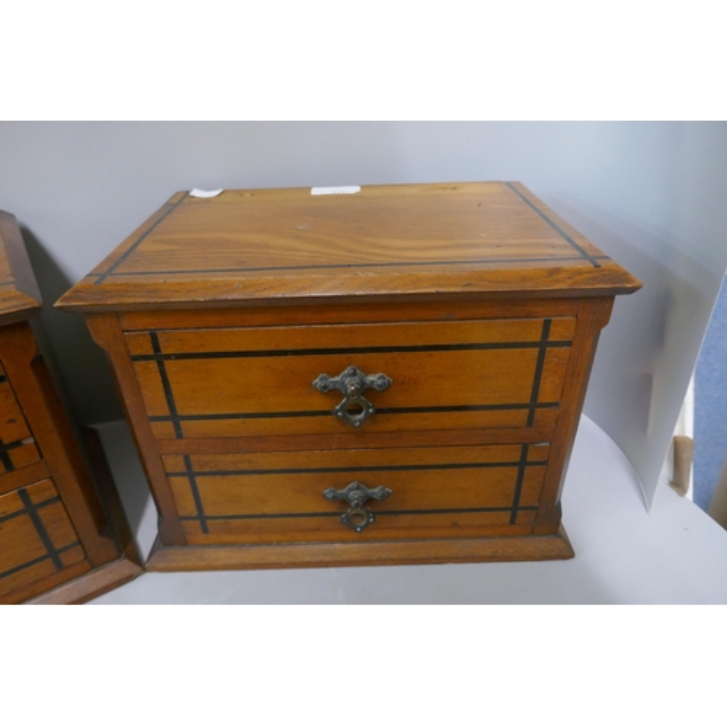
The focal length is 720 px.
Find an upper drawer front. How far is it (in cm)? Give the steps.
Position in the image: (397, 352)
Opposite edges: (140, 383), (563, 370)
Apparent size = sqrt((563 - 140)**2 + (383 - 370)**2) = 423 px
True size ~ 25.7 cm
Depth = focal length * true size / apparent size = 720 * 25.7 / 423 = 43.7 cm
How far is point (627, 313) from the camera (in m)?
0.59
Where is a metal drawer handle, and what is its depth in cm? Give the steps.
Position in the image: (352, 393)
Opposite edges: (313, 384), (384, 390)
Apparent size = sqrt((384 - 313)**2 + (390 - 384)**2) = 71 px
True size ~ 4.3 cm
Depth = focal length * true size / apparent size = 720 * 4.3 / 71 = 43.6 cm
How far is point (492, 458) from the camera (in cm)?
47.3
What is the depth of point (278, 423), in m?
0.45
